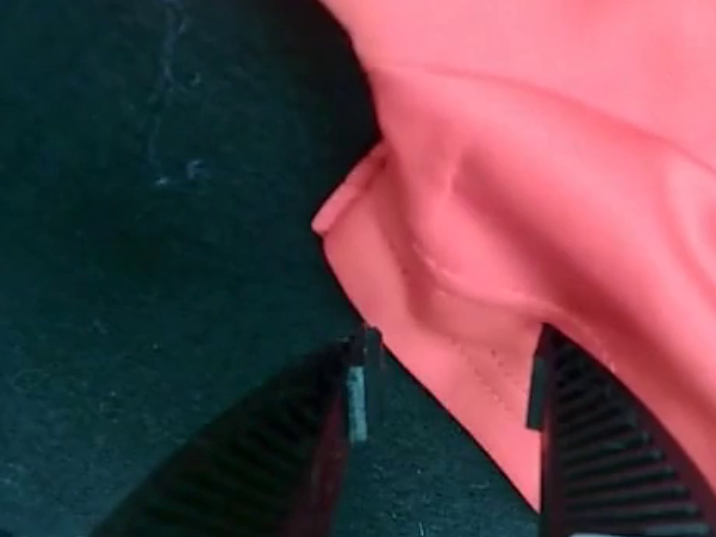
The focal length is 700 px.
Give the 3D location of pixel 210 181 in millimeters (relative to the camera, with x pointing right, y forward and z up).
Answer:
(-28, 135, 16)

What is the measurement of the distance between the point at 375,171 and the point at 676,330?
2.31 inches

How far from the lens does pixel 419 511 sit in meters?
0.181

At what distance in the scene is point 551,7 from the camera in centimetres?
10.8

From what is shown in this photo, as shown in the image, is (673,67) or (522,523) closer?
(673,67)

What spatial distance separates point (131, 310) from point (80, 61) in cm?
5.5

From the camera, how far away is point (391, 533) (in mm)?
186

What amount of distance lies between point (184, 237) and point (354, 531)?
9.3 centimetres

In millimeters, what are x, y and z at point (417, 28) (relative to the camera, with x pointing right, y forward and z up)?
(9, 110, 38)

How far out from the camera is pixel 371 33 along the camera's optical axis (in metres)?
0.111

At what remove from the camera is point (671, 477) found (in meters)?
0.093

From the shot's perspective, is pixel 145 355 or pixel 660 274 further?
pixel 145 355

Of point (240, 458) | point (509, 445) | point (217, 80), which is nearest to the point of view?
point (240, 458)

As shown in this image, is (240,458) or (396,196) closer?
(240,458)

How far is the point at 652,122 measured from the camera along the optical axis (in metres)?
0.113

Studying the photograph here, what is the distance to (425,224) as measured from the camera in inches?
4.78

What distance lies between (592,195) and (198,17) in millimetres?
71

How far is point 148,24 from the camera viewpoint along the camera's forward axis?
0.119m

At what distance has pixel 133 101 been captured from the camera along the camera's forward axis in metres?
0.128

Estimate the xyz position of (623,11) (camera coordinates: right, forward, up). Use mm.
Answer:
(41, 106, 40)

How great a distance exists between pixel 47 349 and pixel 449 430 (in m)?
0.093

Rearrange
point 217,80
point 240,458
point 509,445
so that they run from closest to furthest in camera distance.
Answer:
point 240,458 → point 217,80 → point 509,445

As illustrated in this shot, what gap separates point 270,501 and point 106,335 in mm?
85
